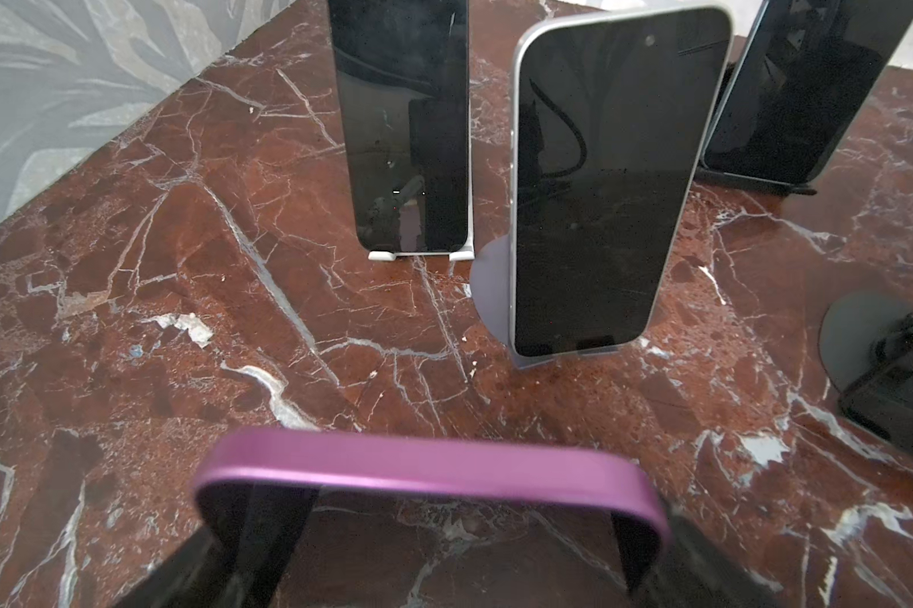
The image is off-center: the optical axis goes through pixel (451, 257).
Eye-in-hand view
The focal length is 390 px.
(1) State the position of the purple phone relative to the fingertips of the gripper as x, y, z values in mm, with the camera axes being x right, y down, z forward.
Solution: (63, 67, 93)
